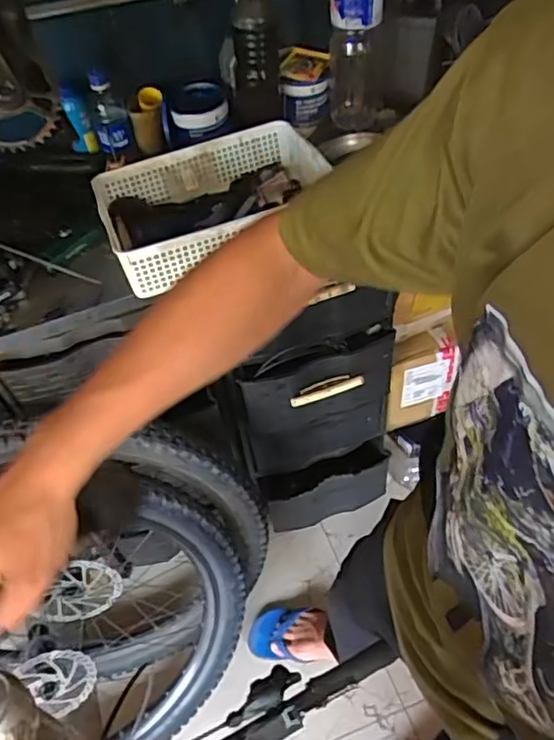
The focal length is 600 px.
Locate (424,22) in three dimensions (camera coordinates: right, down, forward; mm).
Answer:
(248, -588, 1000)

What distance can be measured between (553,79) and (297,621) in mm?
1292

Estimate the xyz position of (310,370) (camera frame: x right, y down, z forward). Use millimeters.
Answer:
(59, -1, 1080)

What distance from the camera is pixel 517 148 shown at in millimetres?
261

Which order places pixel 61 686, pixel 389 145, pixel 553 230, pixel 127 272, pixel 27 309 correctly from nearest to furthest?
1. pixel 553 230
2. pixel 389 145
3. pixel 127 272
4. pixel 27 309
5. pixel 61 686

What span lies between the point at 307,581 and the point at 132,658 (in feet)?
1.369

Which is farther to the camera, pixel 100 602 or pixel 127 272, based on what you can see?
pixel 100 602

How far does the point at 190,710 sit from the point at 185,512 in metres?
0.489

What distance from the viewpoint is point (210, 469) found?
1.017 metres

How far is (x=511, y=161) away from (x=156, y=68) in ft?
2.920

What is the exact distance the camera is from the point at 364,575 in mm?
855

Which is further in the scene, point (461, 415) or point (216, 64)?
point (216, 64)

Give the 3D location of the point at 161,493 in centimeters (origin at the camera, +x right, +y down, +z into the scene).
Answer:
(-18.8, 19.9, 98.6)

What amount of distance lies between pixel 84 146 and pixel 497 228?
93.7 centimetres

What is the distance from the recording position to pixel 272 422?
1155 mm

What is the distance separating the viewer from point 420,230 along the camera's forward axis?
1.127 ft

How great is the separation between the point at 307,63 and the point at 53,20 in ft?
1.404

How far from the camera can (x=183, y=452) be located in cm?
97.5

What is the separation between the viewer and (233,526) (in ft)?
3.648

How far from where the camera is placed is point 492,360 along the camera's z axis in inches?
12.31

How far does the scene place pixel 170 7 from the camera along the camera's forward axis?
94.4 cm

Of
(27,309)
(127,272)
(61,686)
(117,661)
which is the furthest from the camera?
(117,661)
